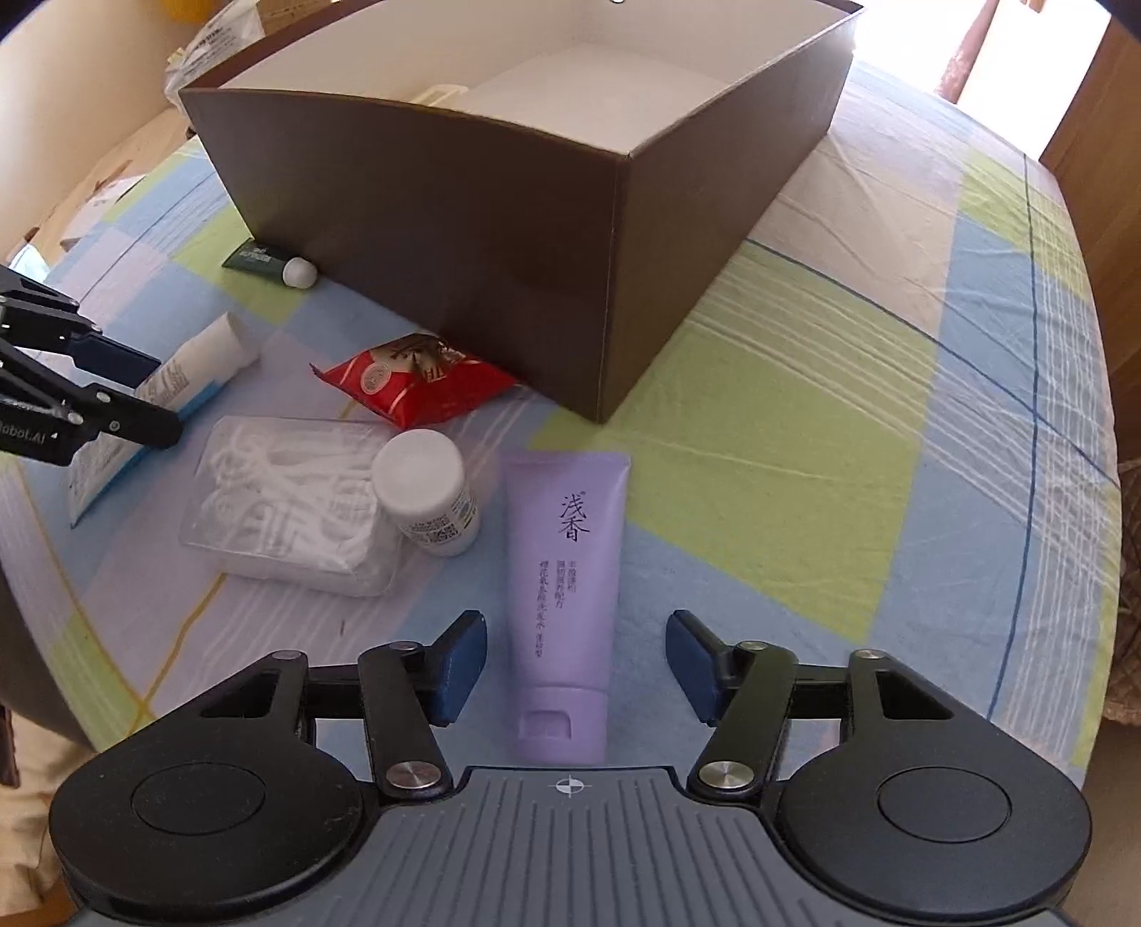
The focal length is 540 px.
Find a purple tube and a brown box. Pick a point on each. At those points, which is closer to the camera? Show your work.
Purple tube: pixel (564, 500), depth ≈ 15.1 cm
Brown box: pixel (548, 217), depth ≈ 12.0 cm
Comparison: 12.0 < 15.1
Closer: brown box
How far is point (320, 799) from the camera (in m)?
0.049
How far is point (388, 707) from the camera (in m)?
0.073
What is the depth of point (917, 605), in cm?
17.4
